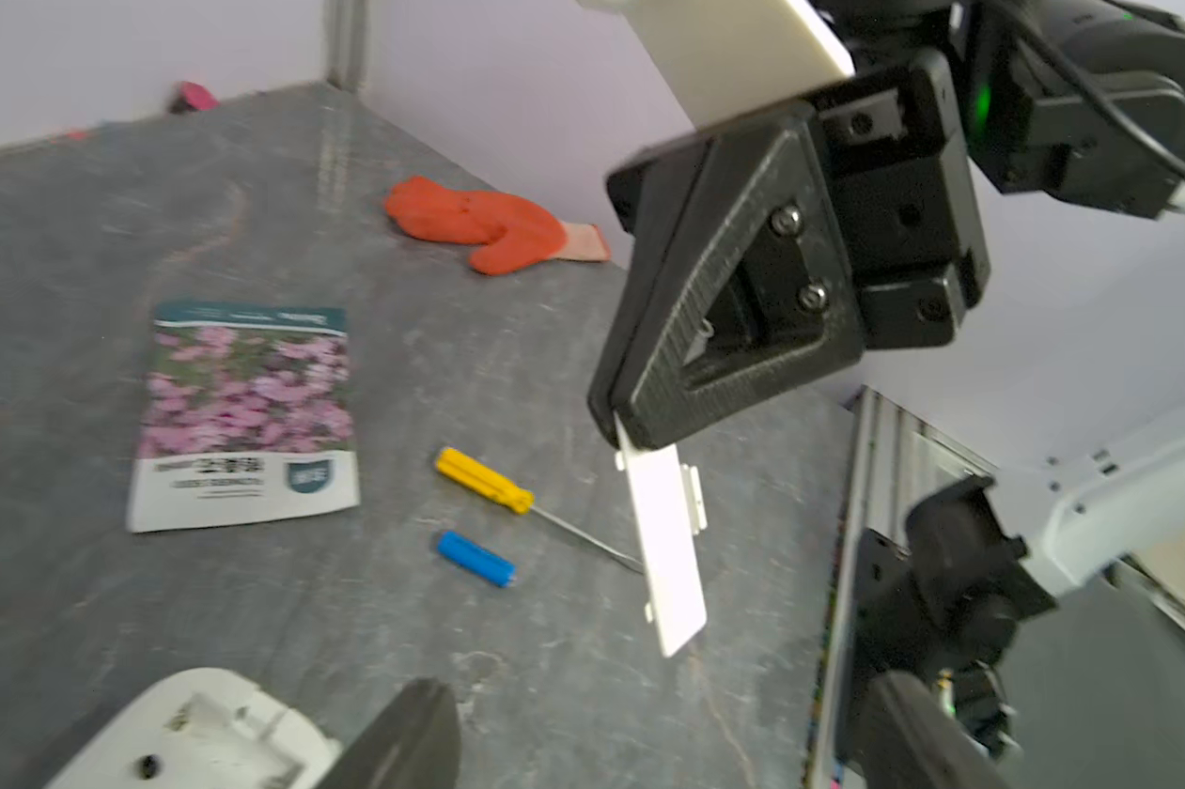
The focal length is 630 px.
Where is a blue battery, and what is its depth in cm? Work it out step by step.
Position in the image: (470, 556)
Endpoints: (439, 540), (512, 578)
Apparent span = √((512 - 439)² + (578 - 540)²) = 82 px
Real span ≈ 5.0 cm
Distance from the camera = focal length × real span / apparent span = 630 × 5.0 / 82 = 38.4 cm
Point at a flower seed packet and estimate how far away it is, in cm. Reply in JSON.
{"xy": [244, 455], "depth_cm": 38.1}
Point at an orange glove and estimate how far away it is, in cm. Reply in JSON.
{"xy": [489, 220], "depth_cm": 64.0}
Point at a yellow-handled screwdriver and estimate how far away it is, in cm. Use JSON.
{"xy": [458, 466], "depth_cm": 42.6}
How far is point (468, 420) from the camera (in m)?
0.475
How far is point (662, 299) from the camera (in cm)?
13.7
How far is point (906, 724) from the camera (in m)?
0.083
